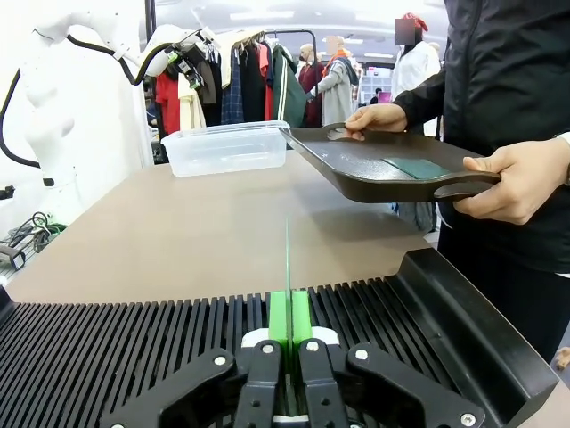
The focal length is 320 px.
For this image, determine the depth of the spot at pixel (523, 367). Measure in centimeters. -> Maybe 13.7 centimetres.
Guess how far the spot at pixel (533, 41) is from the lens. Measure in centimeters. -> Maybe 29.0 centimetres.
Determine whether the spot at pixel (206, 94) is positioned farther from the camera than the spot at pixel (371, 54). (yes/no) -> no
